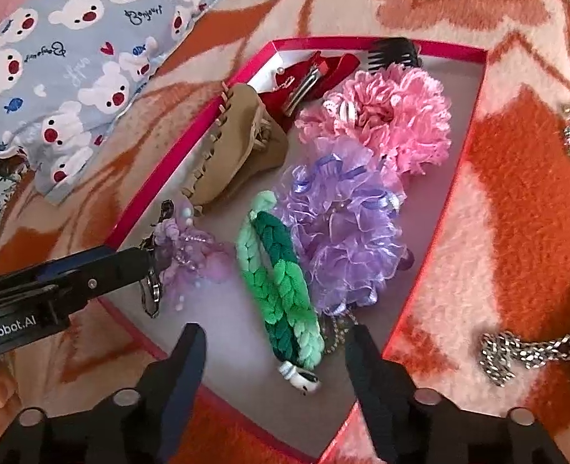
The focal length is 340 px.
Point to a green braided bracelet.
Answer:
(281,290)

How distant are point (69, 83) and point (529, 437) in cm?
50.1

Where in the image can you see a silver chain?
(549, 352)

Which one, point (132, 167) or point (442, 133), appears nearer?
point (442, 133)

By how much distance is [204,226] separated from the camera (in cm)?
23.9

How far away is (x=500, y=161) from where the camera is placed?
7.32 inches

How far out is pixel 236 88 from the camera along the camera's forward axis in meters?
0.262

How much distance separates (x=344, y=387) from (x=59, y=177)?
43.1cm

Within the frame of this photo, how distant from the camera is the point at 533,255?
0.155m

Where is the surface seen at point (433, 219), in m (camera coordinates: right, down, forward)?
(0.080, -0.007, 0.172)

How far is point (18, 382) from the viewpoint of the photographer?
0.231 metres

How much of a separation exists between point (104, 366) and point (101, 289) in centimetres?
6.8

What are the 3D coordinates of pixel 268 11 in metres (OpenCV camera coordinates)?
(-0.019, -0.299, 0.395)

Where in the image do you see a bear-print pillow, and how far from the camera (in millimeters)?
(87,46), 341 millimeters

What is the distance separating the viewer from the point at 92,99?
37.1 cm

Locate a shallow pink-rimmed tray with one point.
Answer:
(459, 173)

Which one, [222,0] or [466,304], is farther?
[222,0]

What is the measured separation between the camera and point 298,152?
0.246 metres

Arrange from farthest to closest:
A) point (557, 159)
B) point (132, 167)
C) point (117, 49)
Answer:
point (117, 49)
point (132, 167)
point (557, 159)

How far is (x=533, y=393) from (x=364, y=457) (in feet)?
0.294

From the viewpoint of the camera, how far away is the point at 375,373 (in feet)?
0.295
